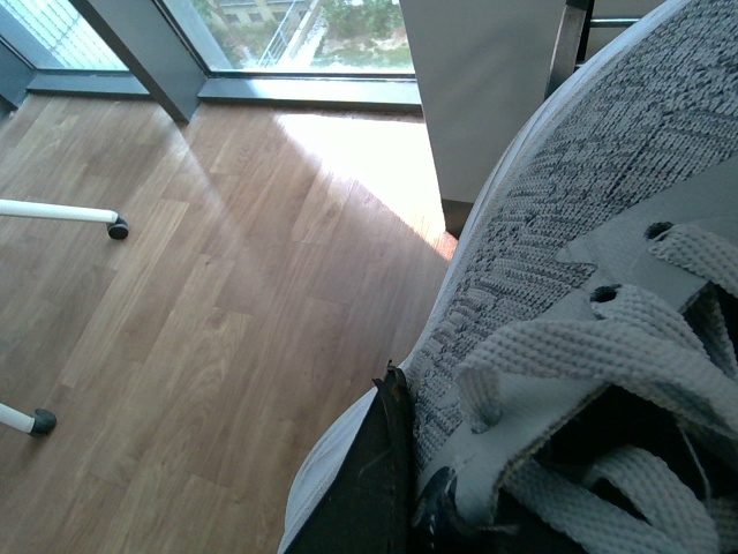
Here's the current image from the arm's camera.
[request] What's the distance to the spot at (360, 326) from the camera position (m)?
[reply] 0.871 m
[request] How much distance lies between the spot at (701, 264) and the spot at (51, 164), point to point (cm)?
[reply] 170.4 cm
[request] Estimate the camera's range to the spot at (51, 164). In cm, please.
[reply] 138.8 cm
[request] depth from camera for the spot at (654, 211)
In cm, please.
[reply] 7.6 cm
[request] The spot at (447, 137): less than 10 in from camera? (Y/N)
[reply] N
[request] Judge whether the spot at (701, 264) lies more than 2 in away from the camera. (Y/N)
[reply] Y
